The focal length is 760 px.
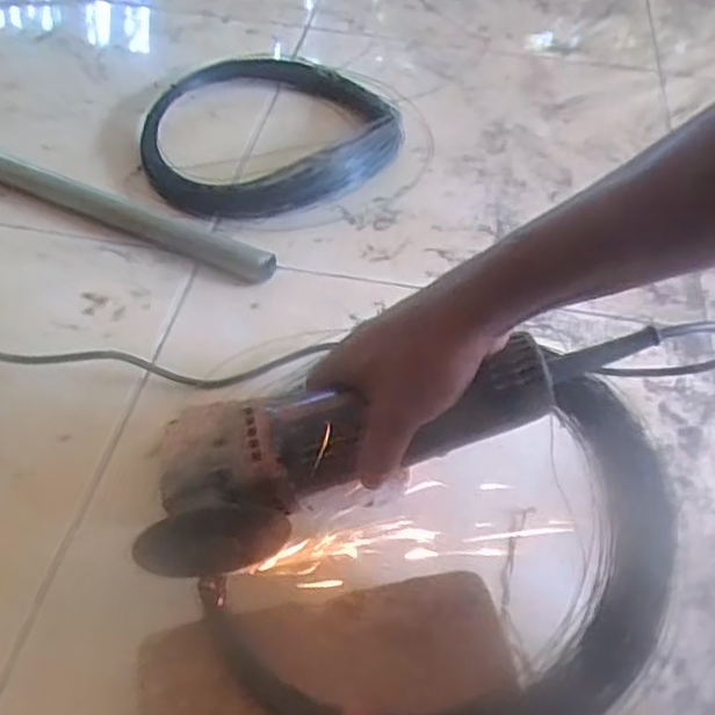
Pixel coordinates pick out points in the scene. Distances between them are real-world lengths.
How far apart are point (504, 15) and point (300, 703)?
978 mm

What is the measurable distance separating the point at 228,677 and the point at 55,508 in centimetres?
20.7

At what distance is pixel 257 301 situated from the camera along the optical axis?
0.708 meters

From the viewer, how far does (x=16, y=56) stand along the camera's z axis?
0.874 meters

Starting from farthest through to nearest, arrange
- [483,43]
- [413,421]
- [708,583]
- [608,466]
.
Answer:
[483,43]
[708,583]
[608,466]
[413,421]

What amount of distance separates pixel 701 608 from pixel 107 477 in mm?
454

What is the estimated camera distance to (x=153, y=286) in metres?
0.708

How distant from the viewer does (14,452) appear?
59.6 centimetres

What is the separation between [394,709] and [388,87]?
71.6cm

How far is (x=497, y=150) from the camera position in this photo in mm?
902

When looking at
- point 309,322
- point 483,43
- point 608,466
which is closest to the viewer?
point 608,466

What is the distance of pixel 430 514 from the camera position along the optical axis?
1.941 feet

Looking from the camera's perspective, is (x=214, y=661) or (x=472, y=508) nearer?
(x=214, y=661)

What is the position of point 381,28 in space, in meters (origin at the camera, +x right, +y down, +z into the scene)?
(0.032, -0.440, 1.018)

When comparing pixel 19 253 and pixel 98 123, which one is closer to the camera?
pixel 19 253

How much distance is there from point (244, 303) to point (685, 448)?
1.341 ft

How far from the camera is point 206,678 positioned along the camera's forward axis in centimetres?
44.2

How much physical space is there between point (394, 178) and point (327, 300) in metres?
0.203

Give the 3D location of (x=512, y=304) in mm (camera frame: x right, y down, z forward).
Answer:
(84, -29, 412)

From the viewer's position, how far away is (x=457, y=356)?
0.420 meters

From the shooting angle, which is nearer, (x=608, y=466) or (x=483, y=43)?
(x=608, y=466)

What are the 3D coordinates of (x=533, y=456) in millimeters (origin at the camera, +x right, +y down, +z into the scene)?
(135, 76, 585)

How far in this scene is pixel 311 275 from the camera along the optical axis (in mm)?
732
